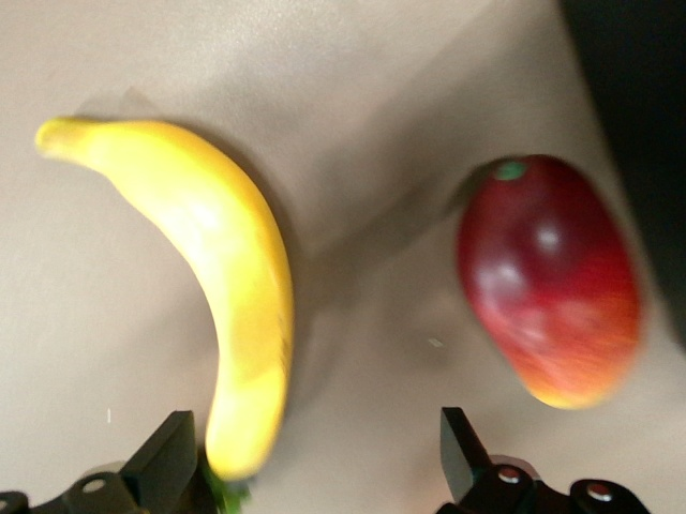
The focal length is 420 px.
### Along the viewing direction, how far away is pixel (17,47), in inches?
6.1 in

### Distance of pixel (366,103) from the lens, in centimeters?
16.7 cm

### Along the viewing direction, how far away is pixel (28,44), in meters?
0.154 m

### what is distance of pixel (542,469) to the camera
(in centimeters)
26.2 cm

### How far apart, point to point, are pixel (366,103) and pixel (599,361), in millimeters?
137 mm

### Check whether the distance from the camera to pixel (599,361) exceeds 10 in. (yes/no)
no

